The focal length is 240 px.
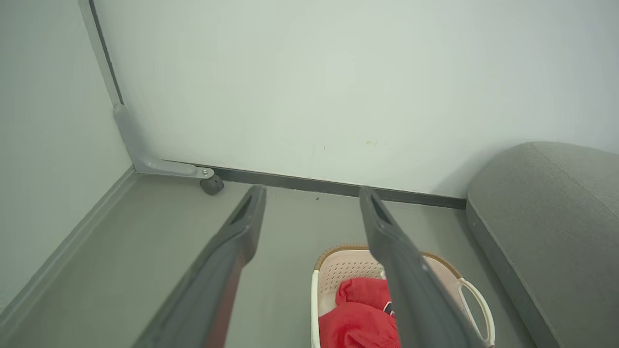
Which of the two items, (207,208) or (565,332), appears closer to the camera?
(565,332)

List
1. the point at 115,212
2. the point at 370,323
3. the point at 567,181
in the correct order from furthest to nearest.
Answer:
the point at 115,212 > the point at 567,181 > the point at 370,323

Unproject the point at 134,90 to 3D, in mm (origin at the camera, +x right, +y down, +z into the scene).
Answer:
(-445, -238, 570)

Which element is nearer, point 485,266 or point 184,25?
point 184,25

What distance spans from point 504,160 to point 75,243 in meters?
1.067

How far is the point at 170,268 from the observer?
1.727 ft

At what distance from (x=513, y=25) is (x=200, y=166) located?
85.8 centimetres

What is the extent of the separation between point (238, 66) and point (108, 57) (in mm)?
296

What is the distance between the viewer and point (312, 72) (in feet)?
1.772

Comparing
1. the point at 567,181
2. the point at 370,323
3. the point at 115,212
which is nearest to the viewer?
the point at 370,323

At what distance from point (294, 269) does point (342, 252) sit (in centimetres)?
16.7

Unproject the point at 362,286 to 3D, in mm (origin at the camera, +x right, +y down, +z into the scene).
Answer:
(103, 207, 472)

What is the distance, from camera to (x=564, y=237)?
439mm

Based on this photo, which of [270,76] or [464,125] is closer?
[270,76]

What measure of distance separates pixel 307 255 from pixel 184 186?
1.415 feet

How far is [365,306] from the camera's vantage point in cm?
41.0

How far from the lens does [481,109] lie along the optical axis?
1.923ft

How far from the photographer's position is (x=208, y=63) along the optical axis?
0.530 meters

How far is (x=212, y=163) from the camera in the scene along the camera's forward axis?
0.719 metres

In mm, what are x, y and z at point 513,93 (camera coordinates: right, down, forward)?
(495, -225, 554)

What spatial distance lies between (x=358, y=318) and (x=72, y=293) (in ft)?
1.893

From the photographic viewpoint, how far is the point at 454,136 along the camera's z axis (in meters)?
0.640

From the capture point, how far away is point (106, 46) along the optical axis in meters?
0.499
